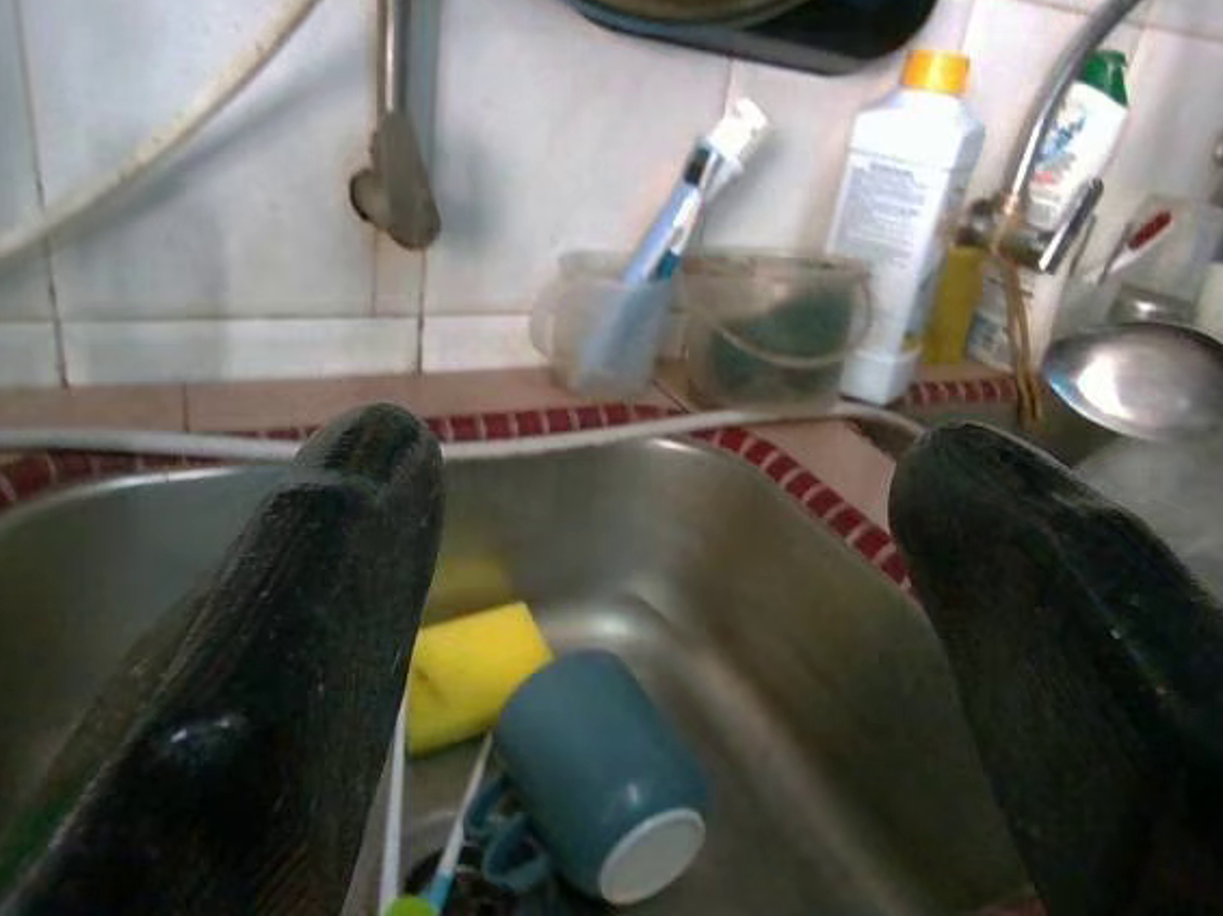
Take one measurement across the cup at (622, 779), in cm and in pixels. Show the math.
Real span ≈ 9.9 cm
Opposite edges: (503, 763), (707, 791)
Apparent span = √((707 - 503)² + (791 - 763)²) = 206 px
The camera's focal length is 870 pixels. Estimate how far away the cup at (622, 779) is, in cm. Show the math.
Depth = focal length · real span / apparent span = 870 · 9.9 / 206 = 41.8 cm
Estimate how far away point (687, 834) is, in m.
0.39
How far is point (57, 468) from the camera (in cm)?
39.7
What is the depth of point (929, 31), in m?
0.61
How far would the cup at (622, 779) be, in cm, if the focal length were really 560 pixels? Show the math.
Depth = focal length · real span / apparent span = 560 · 9.9 / 206 = 26.9 cm
